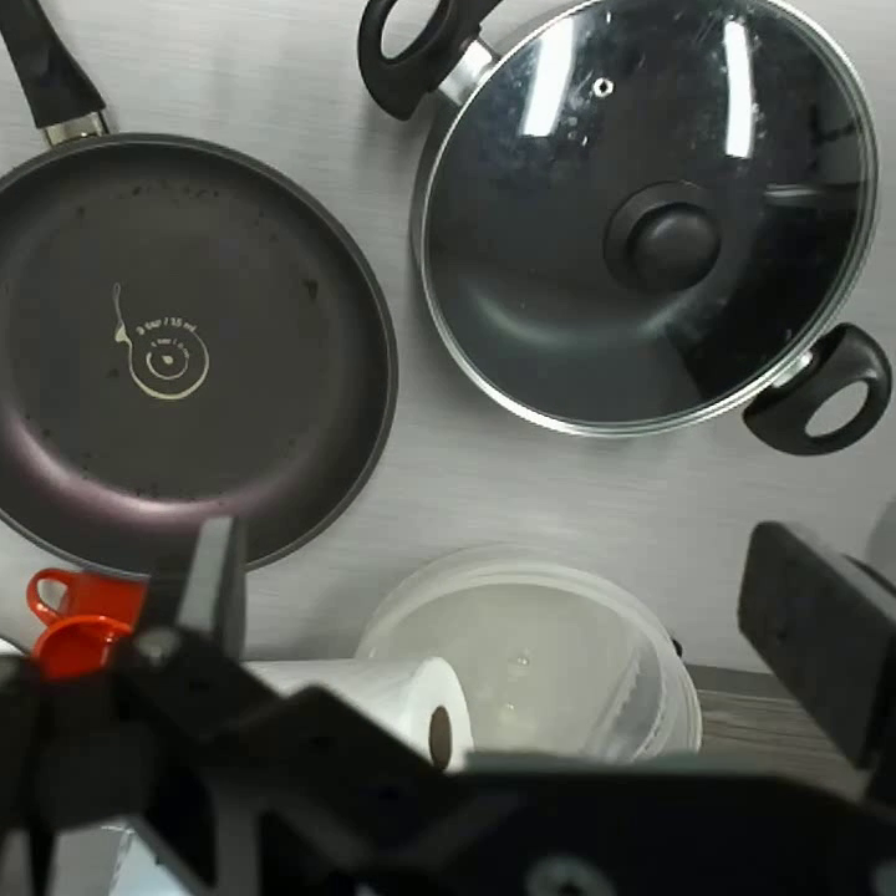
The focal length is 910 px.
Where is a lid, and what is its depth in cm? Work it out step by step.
Location: (647, 222)
Opposite edges: (424, 217), (874, 217)
Span in the image = 874 - 424 = 450 px
Physical span: about 23.9 cm
Depth = focal length * physical span / span in the image = 910 * 23.9 / 450 = 48.3 cm
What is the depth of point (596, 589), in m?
0.670
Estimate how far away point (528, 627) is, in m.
0.706
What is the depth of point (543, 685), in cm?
72.5
